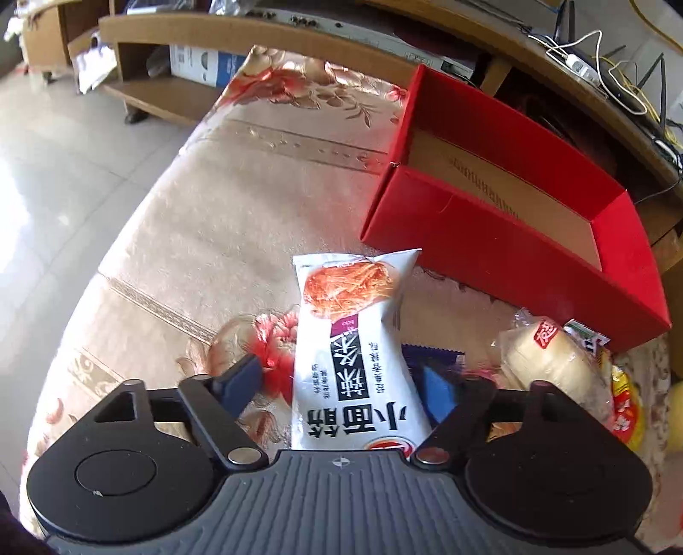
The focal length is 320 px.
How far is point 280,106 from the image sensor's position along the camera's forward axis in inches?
10.49

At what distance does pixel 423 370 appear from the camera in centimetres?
13.0

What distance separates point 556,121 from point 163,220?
0.484 metres

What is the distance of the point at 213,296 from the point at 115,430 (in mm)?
119

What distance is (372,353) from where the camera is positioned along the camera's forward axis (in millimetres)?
134

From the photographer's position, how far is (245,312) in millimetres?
171

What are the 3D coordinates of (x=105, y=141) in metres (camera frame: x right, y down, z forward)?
(-0.565, -0.353, 0.551)

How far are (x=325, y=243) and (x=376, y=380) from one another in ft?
0.335

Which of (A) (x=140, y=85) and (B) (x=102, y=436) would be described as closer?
(B) (x=102, y=436)

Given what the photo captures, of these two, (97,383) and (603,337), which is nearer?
(97,383)

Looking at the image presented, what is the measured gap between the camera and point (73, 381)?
127 millimetres

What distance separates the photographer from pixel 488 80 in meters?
0.291

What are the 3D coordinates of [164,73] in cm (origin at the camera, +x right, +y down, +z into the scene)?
(-38.3, -46.5, 49.7)

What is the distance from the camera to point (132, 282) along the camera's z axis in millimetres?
163

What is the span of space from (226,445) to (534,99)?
0.487 metres

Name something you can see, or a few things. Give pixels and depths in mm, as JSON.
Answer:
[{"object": "open red box", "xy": [491, 256], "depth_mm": 180}, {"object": "white noodle packet", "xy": [354, 363], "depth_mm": 136}, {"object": "flowered tablecloth", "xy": [205, 222], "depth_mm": 192}]

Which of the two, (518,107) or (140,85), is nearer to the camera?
(518,107)

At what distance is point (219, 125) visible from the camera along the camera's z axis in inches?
9.39
